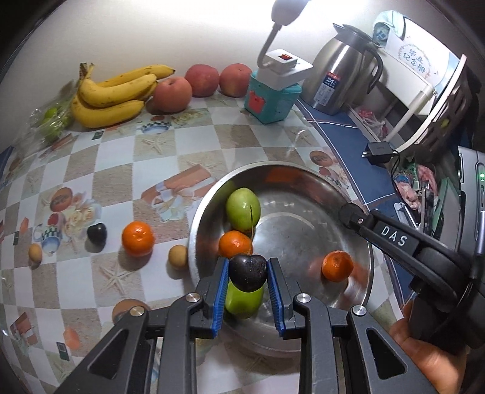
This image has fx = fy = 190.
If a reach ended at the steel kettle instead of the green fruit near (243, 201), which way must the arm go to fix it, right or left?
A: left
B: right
A
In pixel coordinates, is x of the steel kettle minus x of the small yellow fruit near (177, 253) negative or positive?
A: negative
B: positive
B
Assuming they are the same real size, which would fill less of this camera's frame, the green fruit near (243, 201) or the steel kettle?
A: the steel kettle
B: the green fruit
A
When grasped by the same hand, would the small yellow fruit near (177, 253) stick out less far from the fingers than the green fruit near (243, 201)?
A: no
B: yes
B
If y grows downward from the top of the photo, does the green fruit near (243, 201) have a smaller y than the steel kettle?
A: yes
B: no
B
